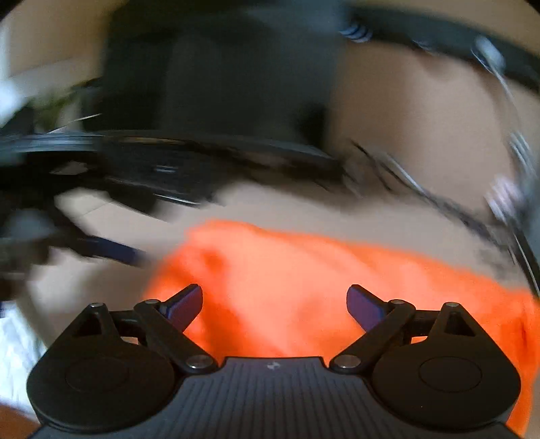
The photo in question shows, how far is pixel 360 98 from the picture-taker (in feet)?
1.30

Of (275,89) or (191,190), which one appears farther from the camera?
(191,190)

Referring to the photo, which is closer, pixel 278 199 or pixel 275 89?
pixel 275 89

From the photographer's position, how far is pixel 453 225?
366 mm

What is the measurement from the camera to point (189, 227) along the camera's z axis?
1.163 ft

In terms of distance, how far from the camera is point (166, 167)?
1.372 feet

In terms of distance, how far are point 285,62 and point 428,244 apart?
0.32 m

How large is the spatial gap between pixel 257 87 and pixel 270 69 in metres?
0.03

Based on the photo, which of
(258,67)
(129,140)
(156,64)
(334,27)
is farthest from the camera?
(129,140)

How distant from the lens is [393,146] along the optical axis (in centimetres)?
41.4

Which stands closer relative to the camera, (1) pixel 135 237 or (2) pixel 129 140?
(1) pixel 135 237

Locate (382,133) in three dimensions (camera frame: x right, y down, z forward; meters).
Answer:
(0.204, -0.190, 0.413)

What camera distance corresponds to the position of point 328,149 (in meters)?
0.29

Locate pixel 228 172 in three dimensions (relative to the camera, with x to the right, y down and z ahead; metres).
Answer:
(-0.092, -0.127, 0.499)

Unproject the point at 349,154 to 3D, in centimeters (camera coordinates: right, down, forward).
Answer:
(14.2, -15.0, 43.8)

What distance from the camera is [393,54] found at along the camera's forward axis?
1.067 ft

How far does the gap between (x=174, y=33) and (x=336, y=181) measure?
0.41 meters

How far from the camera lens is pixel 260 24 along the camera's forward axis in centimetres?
24.8

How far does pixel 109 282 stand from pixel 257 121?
288 millimetres

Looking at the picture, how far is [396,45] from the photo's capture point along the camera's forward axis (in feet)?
1.02

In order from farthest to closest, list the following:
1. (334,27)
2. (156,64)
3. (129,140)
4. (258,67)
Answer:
(129,140), (156,64), (258,67), (334,27)

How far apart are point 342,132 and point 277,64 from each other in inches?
8.88

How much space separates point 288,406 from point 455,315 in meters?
0.07
